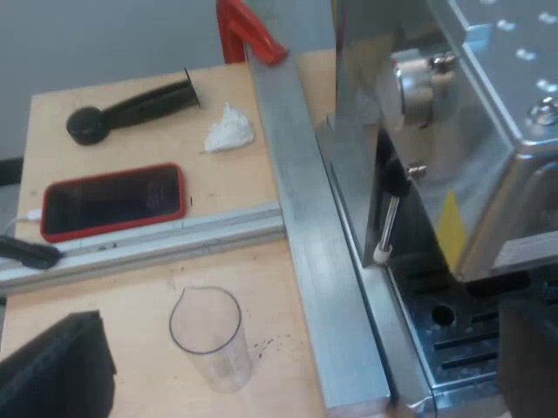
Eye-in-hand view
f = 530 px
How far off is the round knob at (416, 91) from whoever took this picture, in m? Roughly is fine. 0.25
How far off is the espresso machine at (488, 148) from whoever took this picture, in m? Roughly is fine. 0.21
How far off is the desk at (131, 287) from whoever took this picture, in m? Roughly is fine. 0.53
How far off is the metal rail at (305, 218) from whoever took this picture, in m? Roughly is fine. 0.50
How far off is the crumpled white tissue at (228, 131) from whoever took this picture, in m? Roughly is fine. 0.60
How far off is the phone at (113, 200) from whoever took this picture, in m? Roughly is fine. 0.57
